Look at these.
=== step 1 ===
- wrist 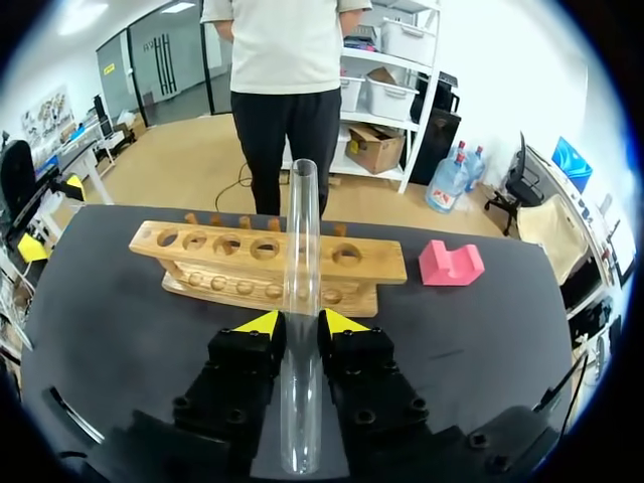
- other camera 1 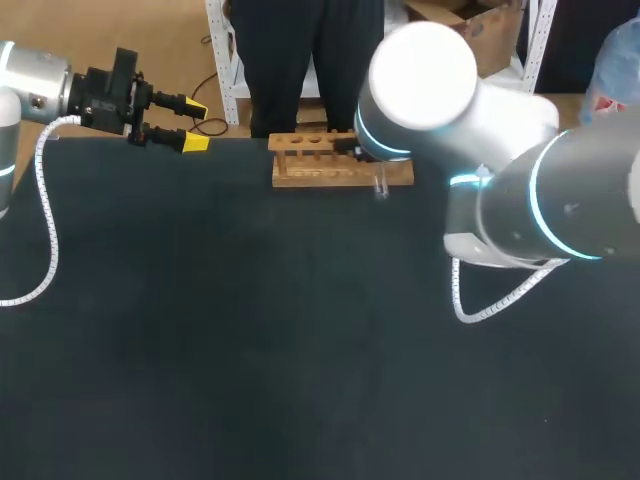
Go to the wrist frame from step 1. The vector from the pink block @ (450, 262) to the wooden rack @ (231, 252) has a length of 22.8 centimetres.
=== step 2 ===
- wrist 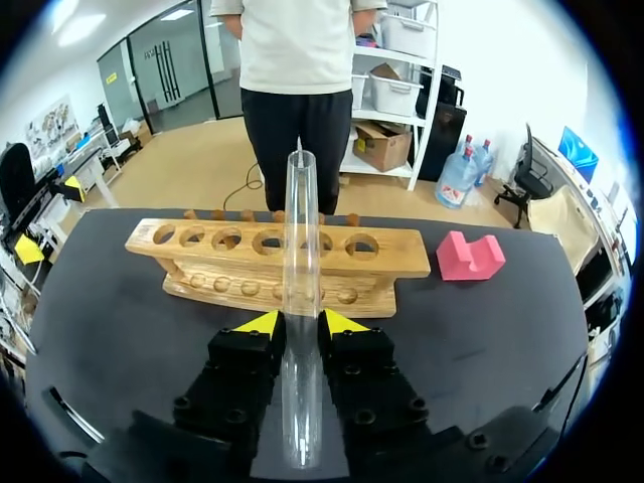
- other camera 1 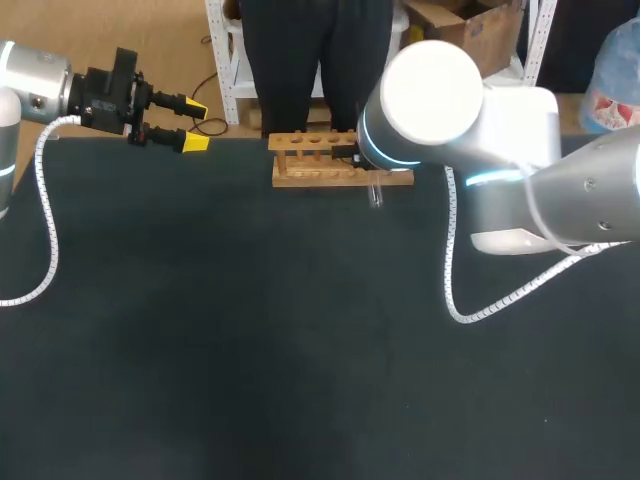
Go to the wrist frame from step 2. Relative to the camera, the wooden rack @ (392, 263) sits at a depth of 12.1 centimetres.
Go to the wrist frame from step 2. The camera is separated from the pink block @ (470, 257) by 17.6 centimetres.
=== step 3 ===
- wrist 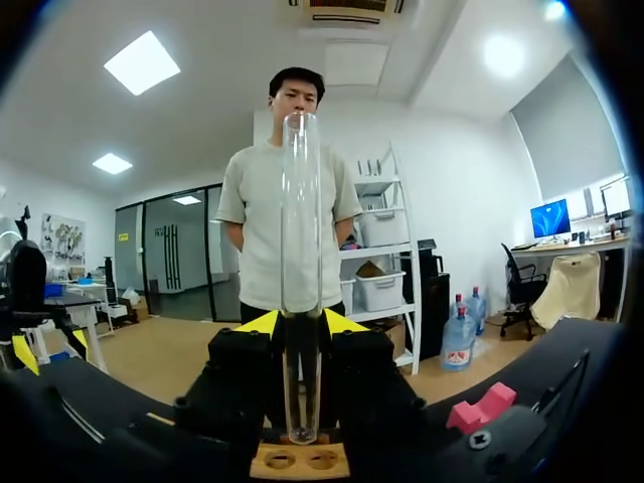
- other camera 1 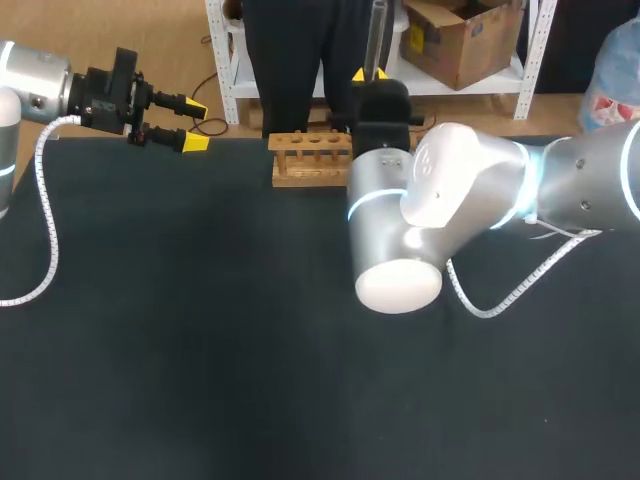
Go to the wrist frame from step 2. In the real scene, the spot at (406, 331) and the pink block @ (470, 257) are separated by 10.3 centimetres, point to point.
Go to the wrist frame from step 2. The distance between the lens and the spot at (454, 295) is 18.8 centimetres.
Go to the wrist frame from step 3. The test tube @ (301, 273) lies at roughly 10.6 centimetres from the camera.
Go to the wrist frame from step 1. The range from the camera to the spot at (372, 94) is 101.3 centimetres.
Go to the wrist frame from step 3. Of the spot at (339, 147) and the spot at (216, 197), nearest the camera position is the spot at (339, 147).
